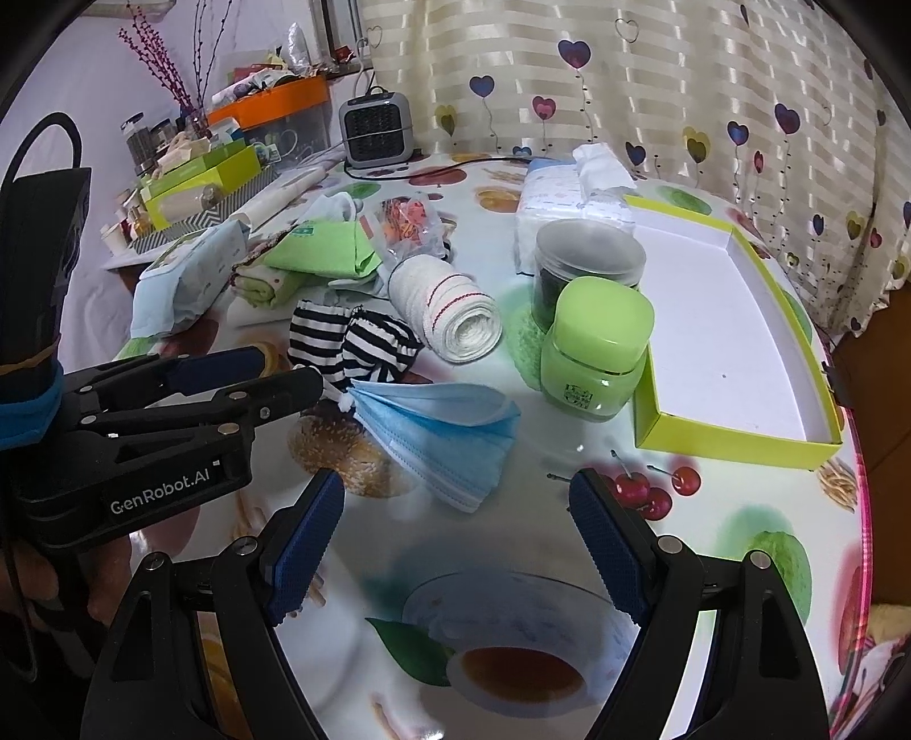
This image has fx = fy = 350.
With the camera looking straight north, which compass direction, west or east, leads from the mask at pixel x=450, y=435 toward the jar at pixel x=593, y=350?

east

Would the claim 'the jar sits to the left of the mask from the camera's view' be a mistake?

yes

